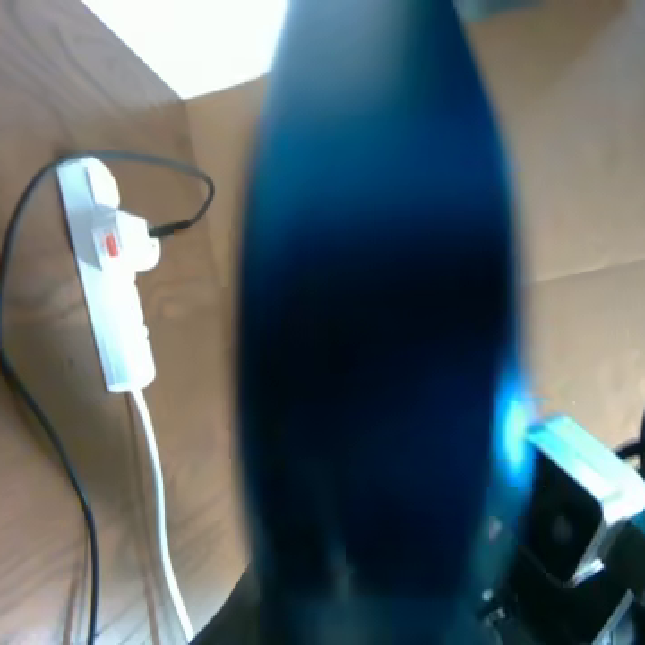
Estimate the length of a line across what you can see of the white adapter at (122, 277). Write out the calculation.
Physical span ≈ 20.3 cm
Edges: (95, 161), (148, 382)
Span in the image = √((148 - 95)² + (382 - 161)²) = 227 px
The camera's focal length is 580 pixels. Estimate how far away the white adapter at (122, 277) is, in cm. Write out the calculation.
Depth = focal length · physical span / span in the image = 580 · 20.3 / 227 = 51.9 cm
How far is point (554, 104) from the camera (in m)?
0.862
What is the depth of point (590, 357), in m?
0.887
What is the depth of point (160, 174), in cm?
76.5
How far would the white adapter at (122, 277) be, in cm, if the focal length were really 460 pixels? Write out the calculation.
Depth = focal length · physical span / span in the image = 460 · 20.3 / 227 = 41.1 cm
